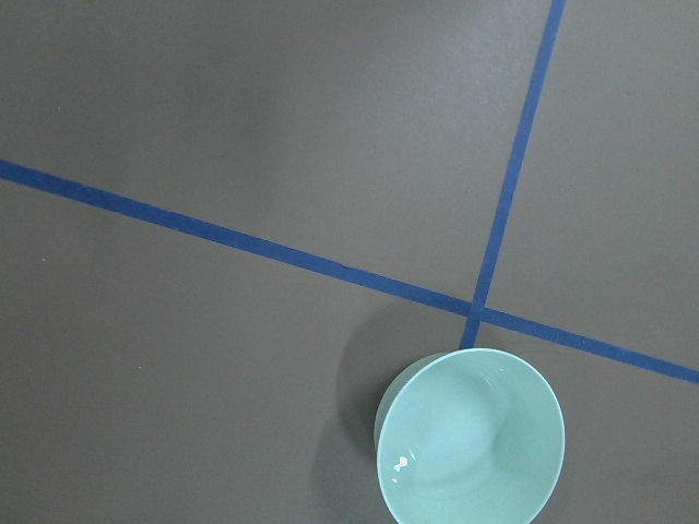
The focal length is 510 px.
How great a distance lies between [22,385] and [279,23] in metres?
0.263

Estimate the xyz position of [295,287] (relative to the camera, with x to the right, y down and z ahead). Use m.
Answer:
(-0.034, 0.015, 0.321)

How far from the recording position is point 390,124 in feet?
1.096

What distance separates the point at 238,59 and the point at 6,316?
201 millimetres

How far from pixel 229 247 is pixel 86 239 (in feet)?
0.265

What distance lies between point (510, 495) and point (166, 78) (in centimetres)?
33.9

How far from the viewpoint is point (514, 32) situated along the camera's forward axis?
355 millimetres

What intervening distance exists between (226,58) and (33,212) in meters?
0.144

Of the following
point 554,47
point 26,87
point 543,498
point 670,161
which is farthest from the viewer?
point 670,161

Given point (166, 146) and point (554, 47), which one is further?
point (554, 47)

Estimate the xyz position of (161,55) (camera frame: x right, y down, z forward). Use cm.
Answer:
(-11.2, -12.5, 30.2)

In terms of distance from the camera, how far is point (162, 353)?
0.994 ft

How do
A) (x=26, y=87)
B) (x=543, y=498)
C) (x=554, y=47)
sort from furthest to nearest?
(x=554, y=47)
(x=543, y=498)
(x=26, y=87)

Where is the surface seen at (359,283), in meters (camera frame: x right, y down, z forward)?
(0.007, 0.012, 0.330)

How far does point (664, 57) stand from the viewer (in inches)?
15.09

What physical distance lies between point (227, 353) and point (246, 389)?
25mm

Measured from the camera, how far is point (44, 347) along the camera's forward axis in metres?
0.289

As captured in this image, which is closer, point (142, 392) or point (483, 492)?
point (142, 392)

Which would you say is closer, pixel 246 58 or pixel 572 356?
pixel 246 58

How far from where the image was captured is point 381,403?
1.078 ft

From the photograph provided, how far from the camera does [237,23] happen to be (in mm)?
312

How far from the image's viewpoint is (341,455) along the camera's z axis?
0.328 metres

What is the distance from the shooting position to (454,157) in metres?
0.345
